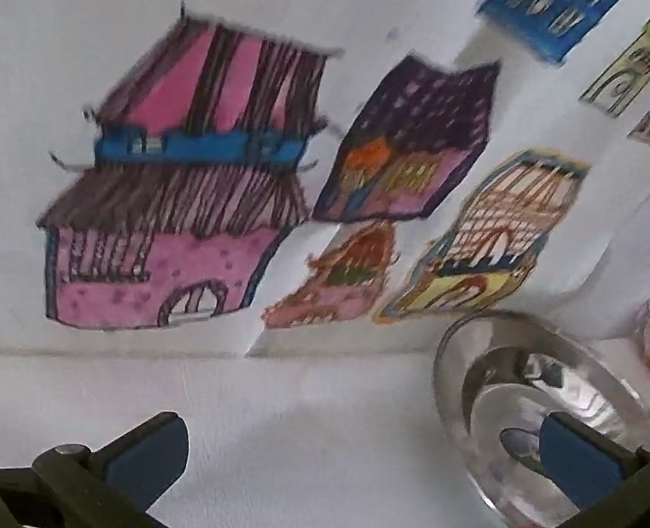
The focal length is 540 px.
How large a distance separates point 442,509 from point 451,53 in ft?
0.550

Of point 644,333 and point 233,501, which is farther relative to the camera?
point 644,333

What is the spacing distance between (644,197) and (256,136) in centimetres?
23.0

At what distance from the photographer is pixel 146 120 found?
0.128 m

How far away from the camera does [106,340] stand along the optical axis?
0.581ft

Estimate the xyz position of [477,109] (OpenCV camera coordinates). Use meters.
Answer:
(0.049, -0.051, 0.169)

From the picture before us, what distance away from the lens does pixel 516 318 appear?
27.9cm

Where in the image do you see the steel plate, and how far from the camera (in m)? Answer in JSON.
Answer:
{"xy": [503, 367], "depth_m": 0.271}

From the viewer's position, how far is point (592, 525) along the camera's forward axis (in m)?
0.065

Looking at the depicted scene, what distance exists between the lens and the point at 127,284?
0.165m

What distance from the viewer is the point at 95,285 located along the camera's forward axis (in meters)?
0.160

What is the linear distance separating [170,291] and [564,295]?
0.225 metres

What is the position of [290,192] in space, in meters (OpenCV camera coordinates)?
(-0.010, -0.021, 0.164)

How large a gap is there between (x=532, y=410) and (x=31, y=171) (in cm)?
25.9

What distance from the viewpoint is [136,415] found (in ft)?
0.551

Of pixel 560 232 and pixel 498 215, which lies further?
pixel 560 232

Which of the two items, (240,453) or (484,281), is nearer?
(240,453)

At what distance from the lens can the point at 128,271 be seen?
162 mm
